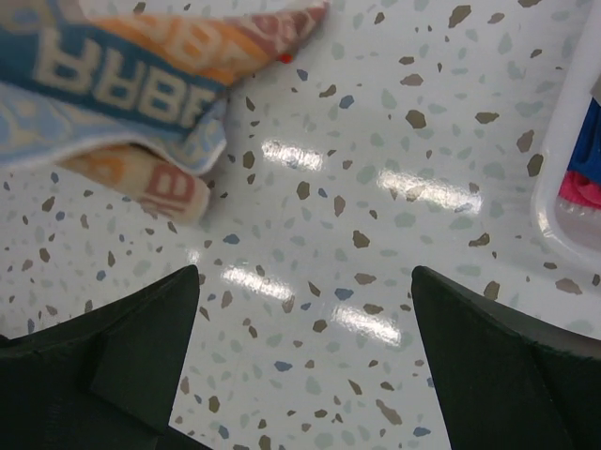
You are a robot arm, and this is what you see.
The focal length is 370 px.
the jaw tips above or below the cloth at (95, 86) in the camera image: below
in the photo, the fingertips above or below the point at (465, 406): above
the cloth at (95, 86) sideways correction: left 16 centimetres
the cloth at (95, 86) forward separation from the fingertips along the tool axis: 18 centimetres
